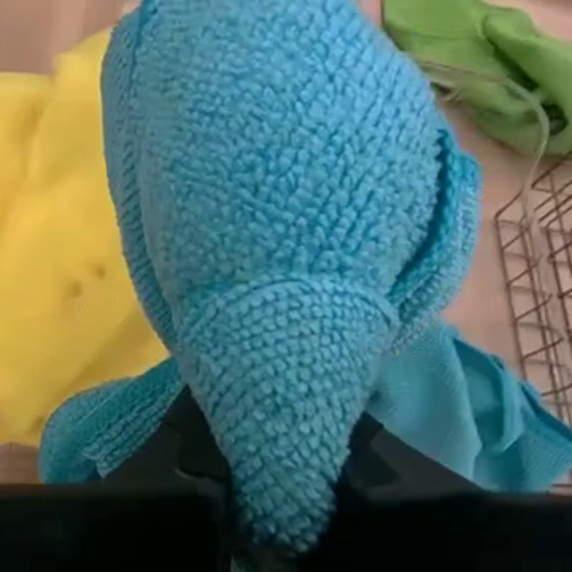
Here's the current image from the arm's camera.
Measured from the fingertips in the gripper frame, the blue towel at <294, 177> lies zero centimetres to the right, five centimetres up and two centimetres back.
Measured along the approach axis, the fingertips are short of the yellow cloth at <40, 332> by nine centimetres.
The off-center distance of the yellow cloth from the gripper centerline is eight centimetres to the left.
